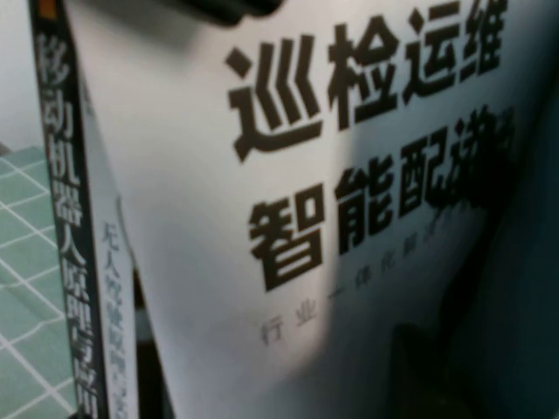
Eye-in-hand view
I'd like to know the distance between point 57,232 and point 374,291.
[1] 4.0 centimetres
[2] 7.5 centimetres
[2] 7.5 centimetres
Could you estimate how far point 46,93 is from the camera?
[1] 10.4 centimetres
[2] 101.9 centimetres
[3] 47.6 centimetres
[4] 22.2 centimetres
[1] 10.4 centimetres
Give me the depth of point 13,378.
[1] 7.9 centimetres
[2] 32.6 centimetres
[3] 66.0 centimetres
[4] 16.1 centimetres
[2] 32.6 centimetres
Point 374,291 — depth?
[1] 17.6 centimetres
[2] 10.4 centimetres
[2] 10.4 centimetres
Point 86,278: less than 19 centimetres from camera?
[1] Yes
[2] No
[1] Yes
